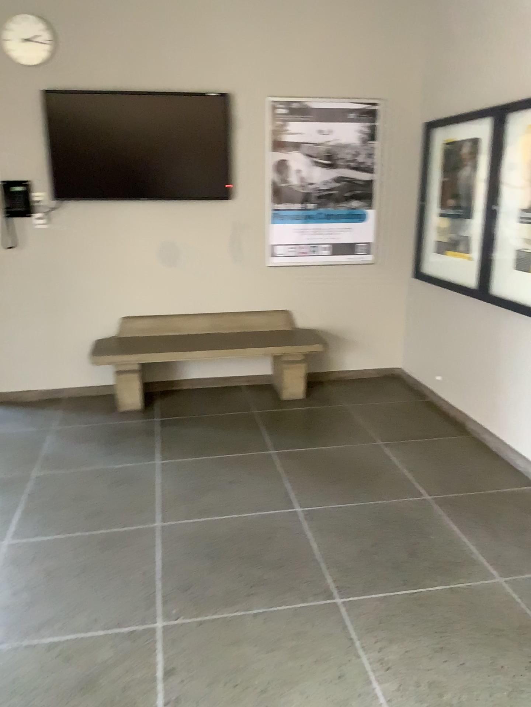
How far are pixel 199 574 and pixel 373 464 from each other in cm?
134

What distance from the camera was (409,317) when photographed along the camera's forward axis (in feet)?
15.5

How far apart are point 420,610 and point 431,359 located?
2409 millimetres

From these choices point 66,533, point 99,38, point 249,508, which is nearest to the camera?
point 66,533

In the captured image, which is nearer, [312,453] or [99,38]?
[312,453]

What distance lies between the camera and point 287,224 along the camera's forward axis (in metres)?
4.59

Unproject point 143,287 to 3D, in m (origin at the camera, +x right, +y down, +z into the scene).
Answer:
(-0.92, -0.45, 4.52)

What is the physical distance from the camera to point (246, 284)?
4.66 m

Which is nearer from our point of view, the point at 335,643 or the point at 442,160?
the point at 335,643

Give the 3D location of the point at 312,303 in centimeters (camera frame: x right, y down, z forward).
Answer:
(39, -34, 480)

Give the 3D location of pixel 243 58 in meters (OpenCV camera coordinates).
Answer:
(-0.15, -2.07, 4.23)

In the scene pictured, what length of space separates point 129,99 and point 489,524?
3504mm

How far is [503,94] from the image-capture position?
3326mm

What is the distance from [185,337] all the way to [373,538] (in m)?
2.14

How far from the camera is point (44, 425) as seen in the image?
4.00 m

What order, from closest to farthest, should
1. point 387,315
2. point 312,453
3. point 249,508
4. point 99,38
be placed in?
point 249,508 → point 312,453 → point 99,38 → point 387,315

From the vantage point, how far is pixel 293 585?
93.7 inches

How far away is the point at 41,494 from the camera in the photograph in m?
3.09

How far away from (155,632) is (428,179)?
345 centimetres

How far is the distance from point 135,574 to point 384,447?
1.76 meters

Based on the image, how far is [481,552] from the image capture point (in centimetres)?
256

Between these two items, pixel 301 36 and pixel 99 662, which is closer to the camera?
pixel 99 662

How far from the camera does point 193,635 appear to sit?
6.95ft
